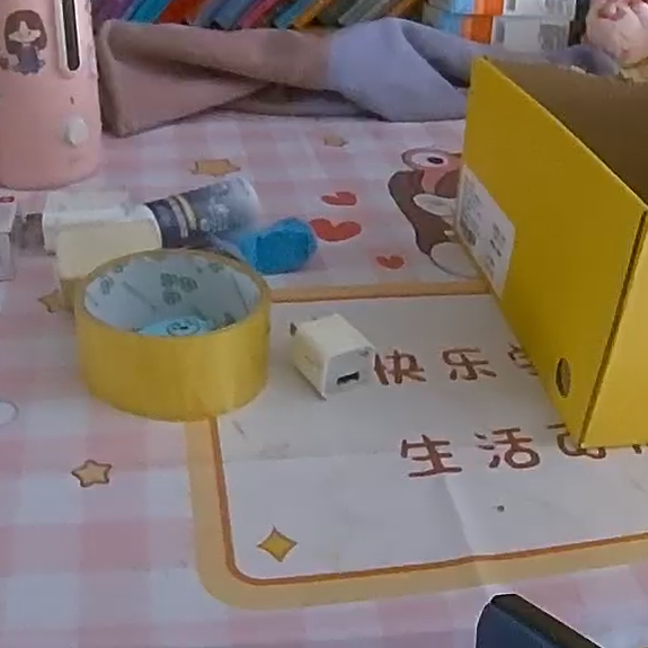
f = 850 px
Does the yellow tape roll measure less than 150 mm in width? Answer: Yes
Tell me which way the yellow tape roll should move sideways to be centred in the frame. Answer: Right
